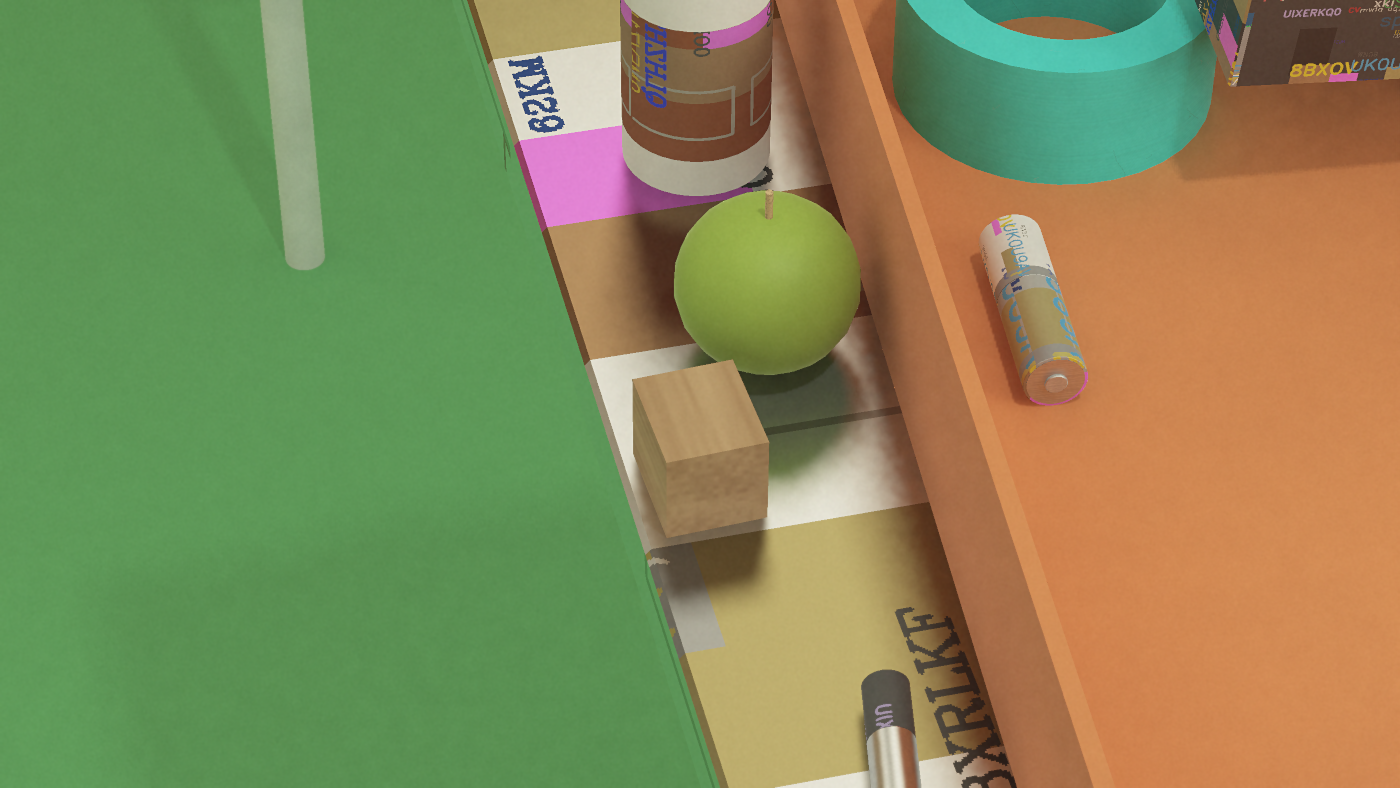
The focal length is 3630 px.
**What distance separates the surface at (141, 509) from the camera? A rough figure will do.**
240 centimeters

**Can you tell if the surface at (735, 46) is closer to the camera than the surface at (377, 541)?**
yes

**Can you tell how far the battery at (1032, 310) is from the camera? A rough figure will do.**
115 centimeters

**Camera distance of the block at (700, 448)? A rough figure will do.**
109 centimeters

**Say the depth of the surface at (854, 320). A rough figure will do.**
118 centimeters

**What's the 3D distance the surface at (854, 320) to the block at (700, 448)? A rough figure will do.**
11 centimeters

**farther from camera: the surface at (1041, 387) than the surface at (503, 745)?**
no

